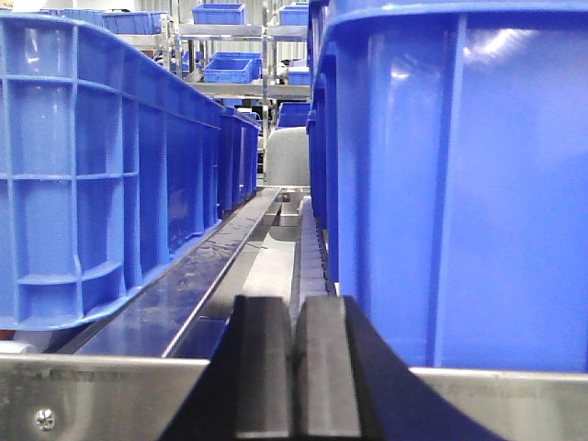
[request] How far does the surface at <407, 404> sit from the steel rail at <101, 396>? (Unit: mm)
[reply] Approximately 181 millimeters.
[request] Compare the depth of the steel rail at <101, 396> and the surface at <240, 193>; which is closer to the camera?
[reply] The nearer one is the steel rail at <101, 396>.
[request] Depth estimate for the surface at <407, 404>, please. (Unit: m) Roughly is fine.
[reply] That's 0.07 meters.
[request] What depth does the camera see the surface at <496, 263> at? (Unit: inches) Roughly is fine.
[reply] Maybe 8 inches.
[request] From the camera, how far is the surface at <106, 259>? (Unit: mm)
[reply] Roughly 273 millimeters.
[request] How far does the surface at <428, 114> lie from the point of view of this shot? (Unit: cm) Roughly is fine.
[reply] Roughly 19 centimeters.
